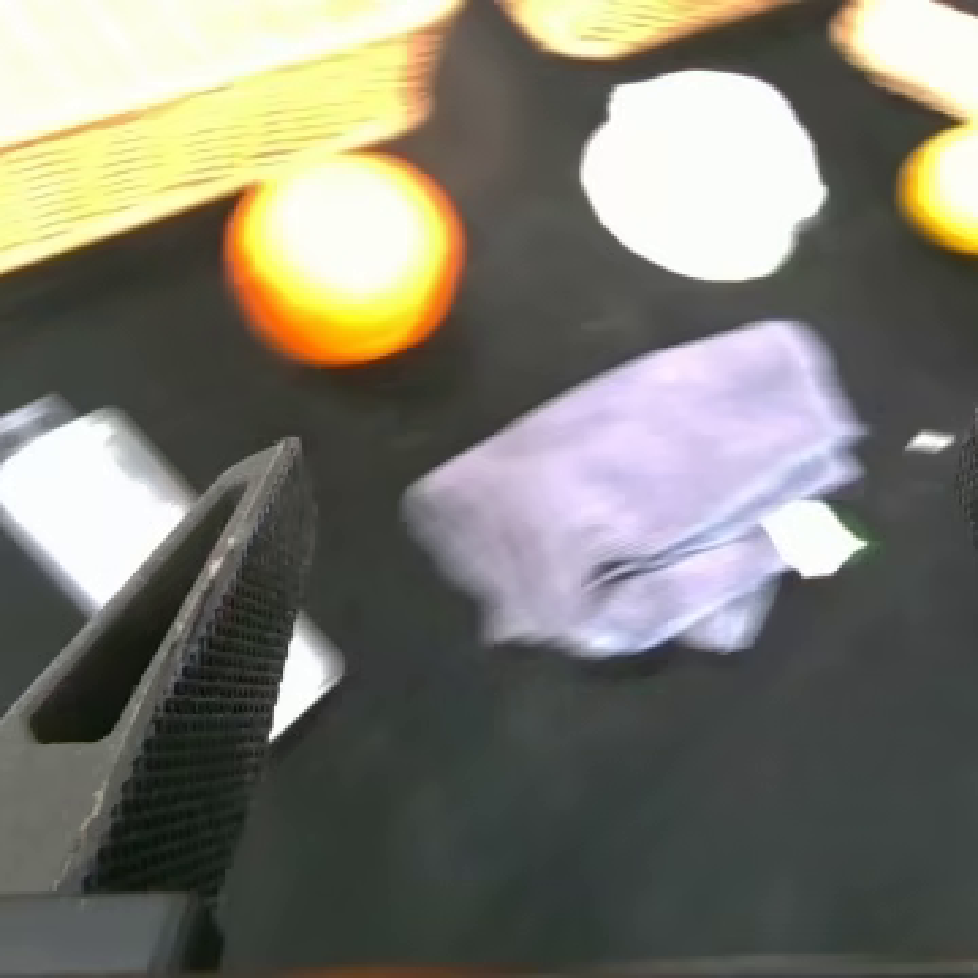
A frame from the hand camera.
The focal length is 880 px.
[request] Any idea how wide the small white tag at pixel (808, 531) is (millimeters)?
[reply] Approximately 33mm
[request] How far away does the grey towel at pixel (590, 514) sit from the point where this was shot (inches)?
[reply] Approximately 12.5in
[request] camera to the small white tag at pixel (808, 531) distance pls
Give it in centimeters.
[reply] Approximately 36.0cm
